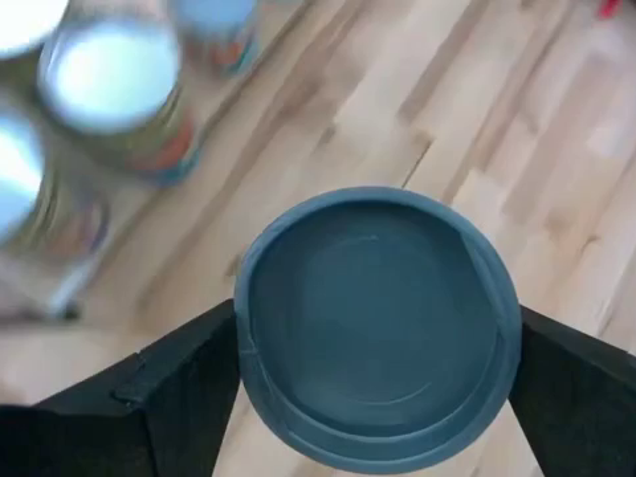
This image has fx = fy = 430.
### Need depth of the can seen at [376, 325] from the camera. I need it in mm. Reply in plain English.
The can seen at [376, 325] is at a depth of 105 mm.

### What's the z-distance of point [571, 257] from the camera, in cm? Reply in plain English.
The distance from the camera to point [571, 257] is 40.0 cm.

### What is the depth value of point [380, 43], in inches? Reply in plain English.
The camera sees point [380, 43] at a depth of 16.3 in.

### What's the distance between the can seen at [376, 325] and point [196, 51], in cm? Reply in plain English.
Measured point to point, the can seen at [376, 325] and point [196, 51] are 27.0 cm apart.

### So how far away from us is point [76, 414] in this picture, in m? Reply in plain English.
Point [76, 414] lies at roughly 0.046 m from the camera.

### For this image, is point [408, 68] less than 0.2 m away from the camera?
no

